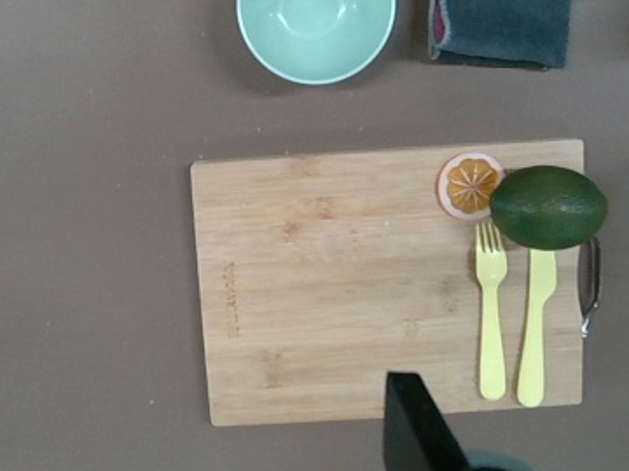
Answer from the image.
Q1. Give me the side offset to the board located at [338, 299], measured from the fingertips. (Unit: cm) Answer in JSON. Positive means right.
A1. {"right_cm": 10.2}

Q2. Tell me how much farther the gripper must advance to line up with the board located at [338, 299]. (Unit: cm) Answer in JSON.
A2. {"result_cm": 40.3}

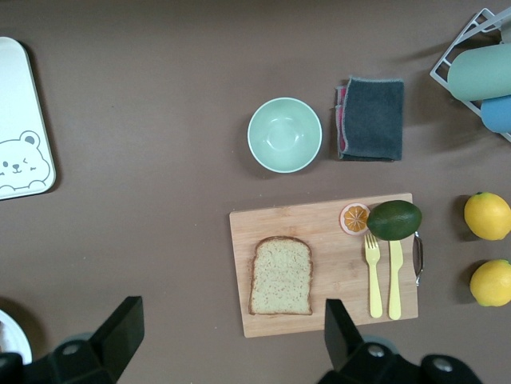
Q3. Give me the side offset to the slice located at [281, 276], measured from the fingertips. (Unit: cm) Answer in JSON. Count right as positive.
A3. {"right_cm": 5.8}

Q4. Tell me how much farther the gripper must advance to line up with the slice located at [281, 276]. (Unit: cm) Answer in JSON.
A4. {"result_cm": 38.3}

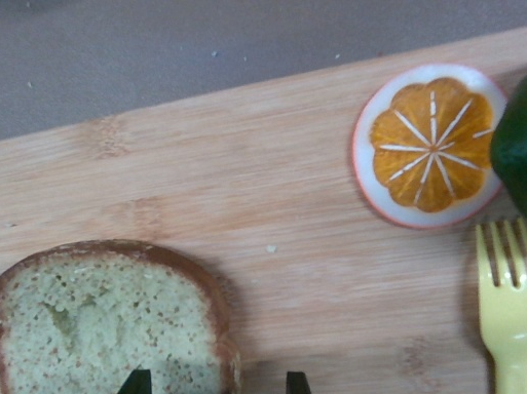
Q5. Give me the side offset to the yellow fork located at [513, 339], measured from the fingertips. (Unit: cm) Answer in JSON. Count right as positive.
A5. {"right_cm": 11.2}

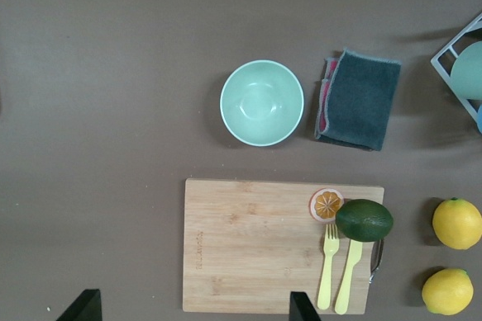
Q6. Give me the side offset to the orange slice located at [326, 205], measured from the fingertips. (Unit: cm) Answer in JSON. Use signs: + is right.
A6. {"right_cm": 19.1}

